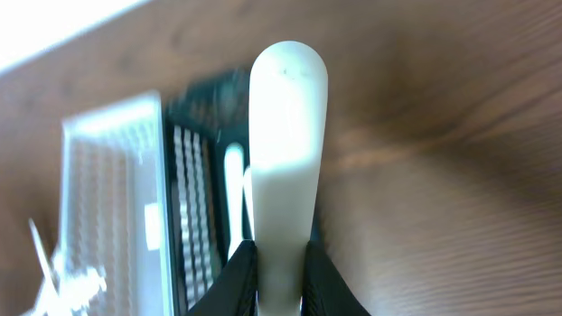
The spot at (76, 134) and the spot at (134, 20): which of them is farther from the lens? The spot at (134, 20)
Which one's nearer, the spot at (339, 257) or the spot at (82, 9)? The spot at (339, 257)
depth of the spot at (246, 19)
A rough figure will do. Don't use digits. Thirty-seven centimetres
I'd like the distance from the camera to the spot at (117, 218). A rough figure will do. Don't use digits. Thirty-four centimetres
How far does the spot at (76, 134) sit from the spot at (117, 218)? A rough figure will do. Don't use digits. Eleven centimetres
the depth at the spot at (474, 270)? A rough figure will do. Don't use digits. Twenty-five centimetres
